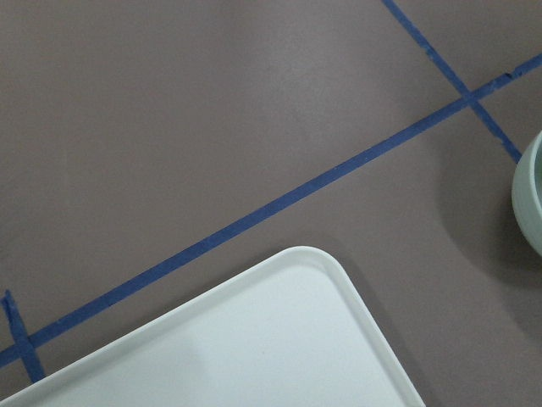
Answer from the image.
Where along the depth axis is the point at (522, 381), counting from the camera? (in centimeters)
27.8 cm or so.
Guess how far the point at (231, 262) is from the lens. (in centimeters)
The point at (231, 262) sits about 29.0 cm away.
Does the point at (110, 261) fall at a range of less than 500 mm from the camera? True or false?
true
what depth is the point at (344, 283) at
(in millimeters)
I'd say 285 mm.
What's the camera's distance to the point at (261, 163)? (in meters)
0.313 m from the camera.
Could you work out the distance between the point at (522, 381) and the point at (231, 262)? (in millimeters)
Somewhere around 224 mm.
